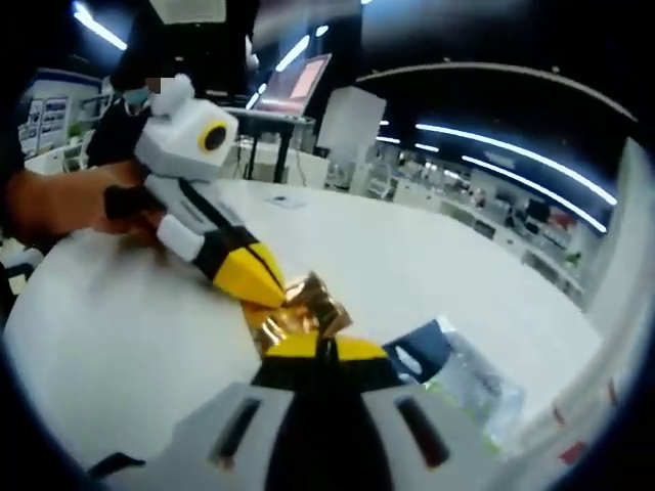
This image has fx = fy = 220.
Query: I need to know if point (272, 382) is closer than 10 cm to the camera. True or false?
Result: true
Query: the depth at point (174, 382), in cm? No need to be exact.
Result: 7 cm or so.
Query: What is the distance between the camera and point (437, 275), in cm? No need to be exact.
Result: 27 cm, roughly.
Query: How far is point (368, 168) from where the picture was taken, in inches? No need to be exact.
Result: About 137 in from the camera.
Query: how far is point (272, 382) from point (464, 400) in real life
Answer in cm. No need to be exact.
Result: Looks like 12 cm.
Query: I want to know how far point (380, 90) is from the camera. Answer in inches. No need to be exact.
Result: 155 in or so.
